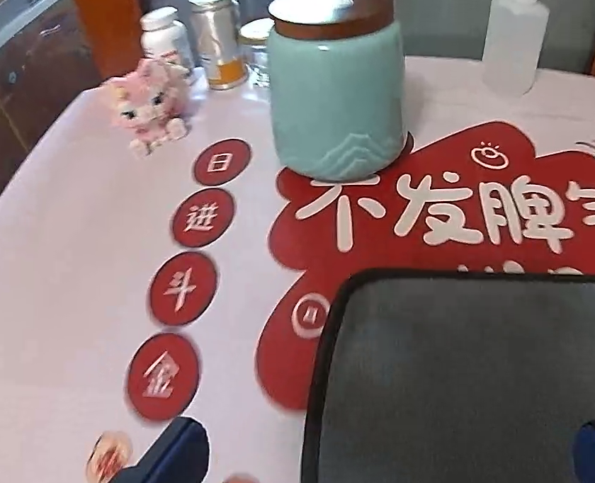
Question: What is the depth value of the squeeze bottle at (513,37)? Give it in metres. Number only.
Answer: 0.374

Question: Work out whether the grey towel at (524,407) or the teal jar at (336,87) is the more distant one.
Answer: teal jar

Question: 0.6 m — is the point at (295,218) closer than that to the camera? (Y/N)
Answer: Y

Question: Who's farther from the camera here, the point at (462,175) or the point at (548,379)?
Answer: point at (462,175)

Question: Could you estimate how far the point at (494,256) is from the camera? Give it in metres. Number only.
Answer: 0.288

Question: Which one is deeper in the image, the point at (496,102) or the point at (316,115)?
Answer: point at (496,102)

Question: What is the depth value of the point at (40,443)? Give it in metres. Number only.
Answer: 0.248

